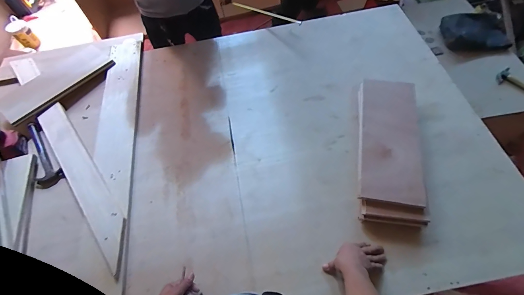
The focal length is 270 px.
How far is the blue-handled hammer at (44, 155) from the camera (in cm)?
103.9
